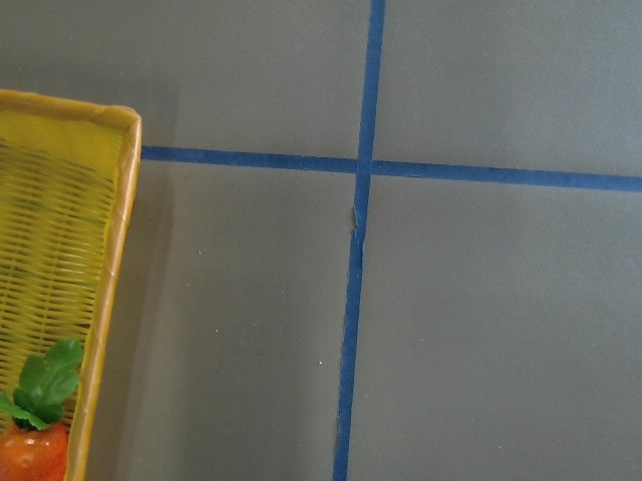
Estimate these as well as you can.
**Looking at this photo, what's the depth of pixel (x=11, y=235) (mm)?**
The camera is 335 millimetres from pixel (x=11, y=235).

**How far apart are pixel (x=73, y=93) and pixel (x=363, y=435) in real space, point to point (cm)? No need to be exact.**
Straight line: 33 centimetres.

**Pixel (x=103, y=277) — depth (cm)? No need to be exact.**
The camera is 27 centimetres from pixel (x=103, y=277).

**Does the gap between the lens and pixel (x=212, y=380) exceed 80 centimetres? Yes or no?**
No.

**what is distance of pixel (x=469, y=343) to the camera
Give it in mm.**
About 324 millimetres from the camera.

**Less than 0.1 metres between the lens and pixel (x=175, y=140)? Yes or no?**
No.

